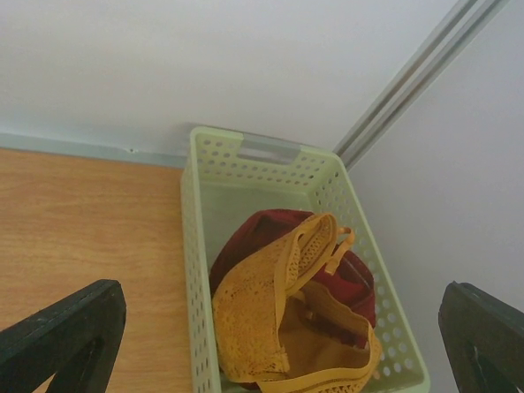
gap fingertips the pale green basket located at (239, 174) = 36.4 centimetres
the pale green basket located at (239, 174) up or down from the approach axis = down
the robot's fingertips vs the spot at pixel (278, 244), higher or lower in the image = lower
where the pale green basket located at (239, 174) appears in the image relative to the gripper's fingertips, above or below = above
